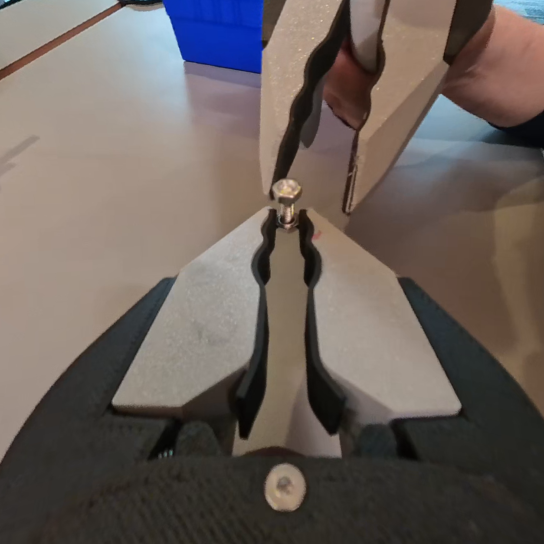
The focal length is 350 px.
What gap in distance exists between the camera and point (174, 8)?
1.206 ft

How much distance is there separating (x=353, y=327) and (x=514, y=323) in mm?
181

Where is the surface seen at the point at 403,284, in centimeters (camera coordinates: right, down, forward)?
(3.6, 0.3, 9.2)

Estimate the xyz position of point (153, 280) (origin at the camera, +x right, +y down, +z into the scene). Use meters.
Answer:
(-0.076, 0.004, 0.234)

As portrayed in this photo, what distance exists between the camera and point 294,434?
0.179m

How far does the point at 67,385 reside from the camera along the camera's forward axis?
2.83 inches

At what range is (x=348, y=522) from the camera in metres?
0.049

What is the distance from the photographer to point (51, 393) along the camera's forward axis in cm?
7.1

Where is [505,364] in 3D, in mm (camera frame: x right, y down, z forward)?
(132, 50, 193)

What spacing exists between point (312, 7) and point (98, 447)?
164 millimetres

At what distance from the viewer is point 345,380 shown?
7.0 cm

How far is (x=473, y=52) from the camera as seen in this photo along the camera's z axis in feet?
0.614

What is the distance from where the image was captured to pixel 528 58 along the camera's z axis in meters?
0.227

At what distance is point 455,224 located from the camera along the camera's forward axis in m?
0.254
